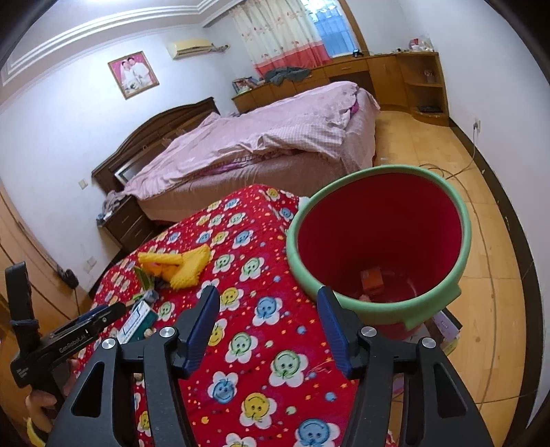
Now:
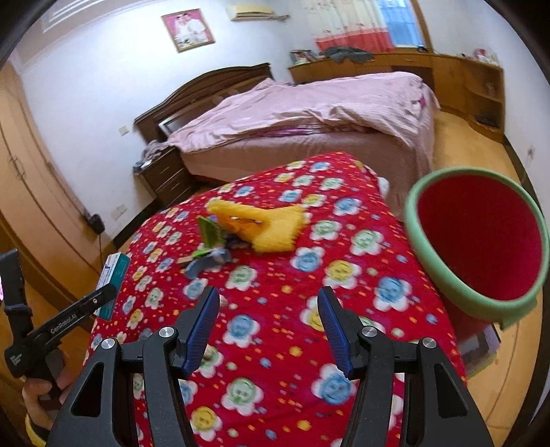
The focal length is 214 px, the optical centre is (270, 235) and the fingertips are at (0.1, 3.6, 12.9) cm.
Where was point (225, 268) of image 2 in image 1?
[156, 305]
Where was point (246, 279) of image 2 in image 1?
[168, 312]
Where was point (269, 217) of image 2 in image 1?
[183, 259]
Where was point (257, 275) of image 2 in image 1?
[174, 307]
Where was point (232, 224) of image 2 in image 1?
[153, 270]
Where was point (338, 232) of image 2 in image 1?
[231, 263]
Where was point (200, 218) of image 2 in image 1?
[136, 268]
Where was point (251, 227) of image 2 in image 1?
[170, 270]
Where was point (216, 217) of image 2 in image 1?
[143, 265]
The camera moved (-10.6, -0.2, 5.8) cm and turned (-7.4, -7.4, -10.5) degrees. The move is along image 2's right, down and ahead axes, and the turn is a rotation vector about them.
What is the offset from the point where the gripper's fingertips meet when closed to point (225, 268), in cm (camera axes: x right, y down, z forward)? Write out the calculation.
Same point in image 1: (156, 305)
Lens distortion: too large to triangulate
Depth by eye ≈ 28.7 cm
Right of the camera ≈ -6.2 cm
Down from the camera ≈ 4.5 cm
From the fingertips = (right, down, depth) - fingertips = (-6.2, 4.5, 28.7) - (0.1, 3.6, 12.9) = (-6.3, 0.9, 15.8) cm
Between the fingers? no
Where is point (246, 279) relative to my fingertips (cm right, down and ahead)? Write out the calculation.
Same point in image 1: (168, 312)
Lens distortion: too large to triangulate
Depth by eye ≈ 26.2 cm
Right of the camera = (x - centre x) · depth / focal length = (246 - 270) · 26.2 / 214 = -2.9 cm
Down from the camera = (y - centre y) · depth / focal length = (279 - 235) · 26.2 / 214 = 5.4 cm
From the fingertips = (right, down, depth) - fingertips = (-2.9, 5.4, 26.2) - (0.1, 3.6, 12.9) = (-3.0, 1.8, 13.3) cm
Between the fingers? no
